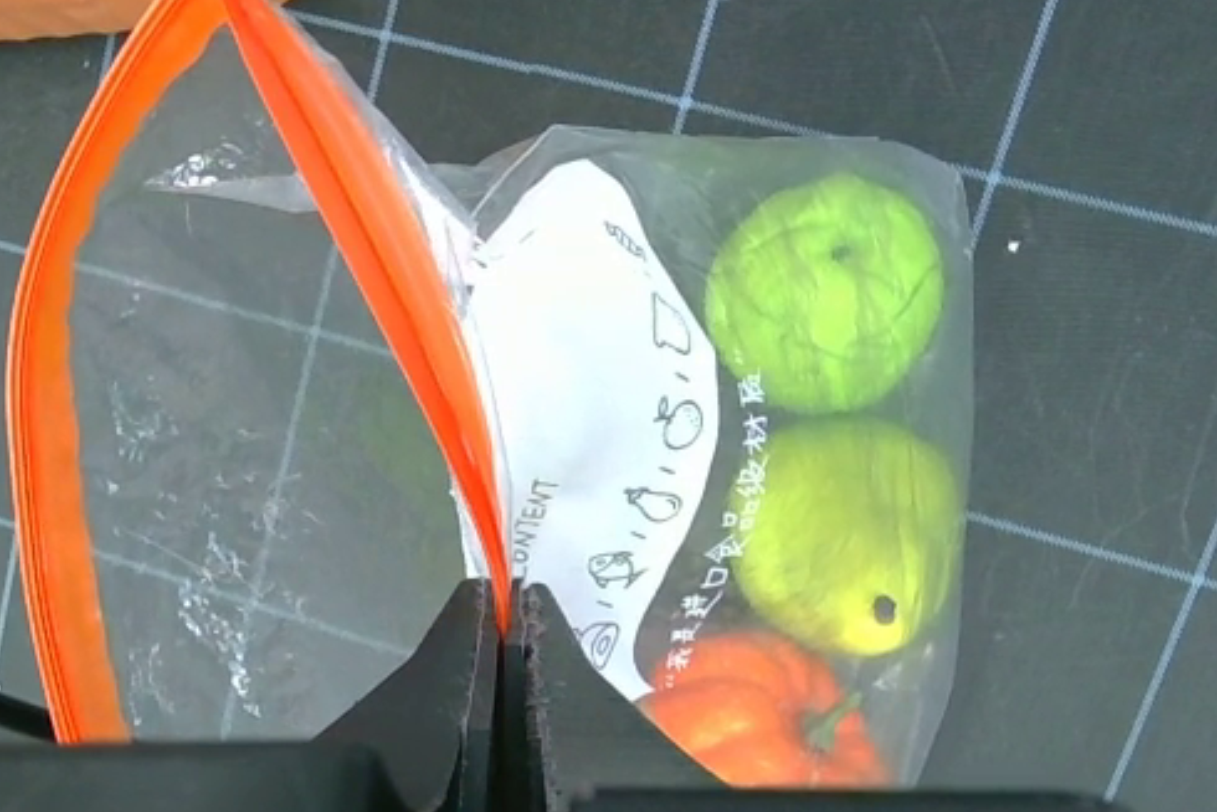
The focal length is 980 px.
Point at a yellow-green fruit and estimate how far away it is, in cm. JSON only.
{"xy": [823, 299], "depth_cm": 31.6}
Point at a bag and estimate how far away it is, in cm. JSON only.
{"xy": [204, 391], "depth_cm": 36.5}
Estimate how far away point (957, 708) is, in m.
0.339
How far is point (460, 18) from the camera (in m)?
0.338
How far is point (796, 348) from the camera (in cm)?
31.6
